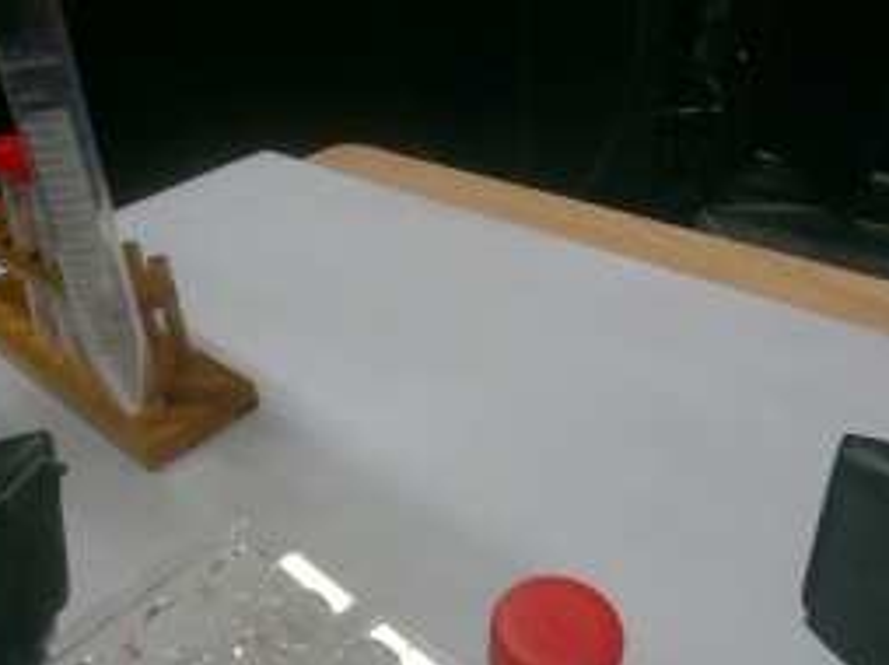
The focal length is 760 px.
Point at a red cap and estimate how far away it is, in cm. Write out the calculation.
Location: (554, 621)
Opposite edges: (491, 649), (621, 649)
Apparent size = 621 - 491 = 130 px
Real size: about 2.0 cm
Depth = focal length * real size / apparent size = 760 * 2.0 / 130 = 11.7 cm
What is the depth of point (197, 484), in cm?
34.5
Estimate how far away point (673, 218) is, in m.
1.809
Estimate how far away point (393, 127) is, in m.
1.815
